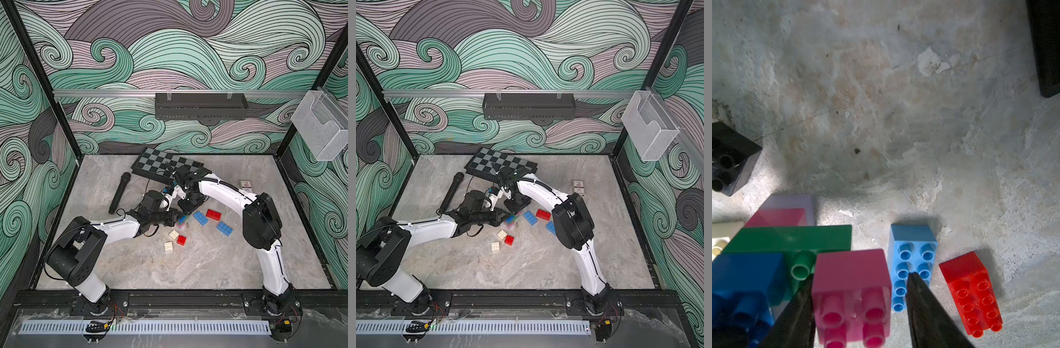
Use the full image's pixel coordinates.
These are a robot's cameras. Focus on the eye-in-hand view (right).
From the viewpoint of this photo, the dark blue square at x=737, y=280 is 7.3 centimetres away.
When the pink square at x=851, y=280 and the surface at x=1059, y=134 are compared by distance to the camera, the closer is the pink square at x=851, y=280.
From where the picture was taken, the surface at x=854, y=300 is about 7.4 centimetres away.
The distance separating the dark blue square at x=737, y=280 and the green oblong brick at x=785, y=241 is roughly 2.4 centimetres.
Measured from the camera, the surface at x=1007, y=108 is 14.2 centimetres away.
The distance between the camera and the surface at x=793, y=280 comes out to 9.1 centimetres.
The distance from the camera to the green oblong brick at x=785, y=241 is 9.3 centimetres.
The estimated depth of the surface at x=1017, y=316 from the camera is 21.6 centimetres.
